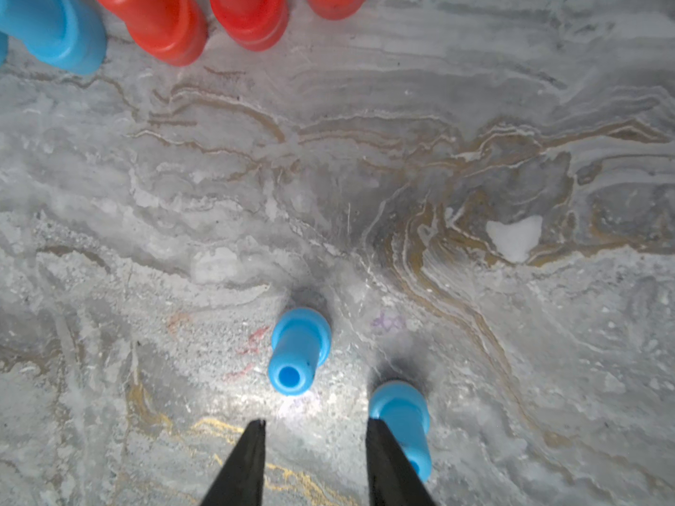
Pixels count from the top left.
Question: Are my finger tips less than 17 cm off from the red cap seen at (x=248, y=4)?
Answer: yes

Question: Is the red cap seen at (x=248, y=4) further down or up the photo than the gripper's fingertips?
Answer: up

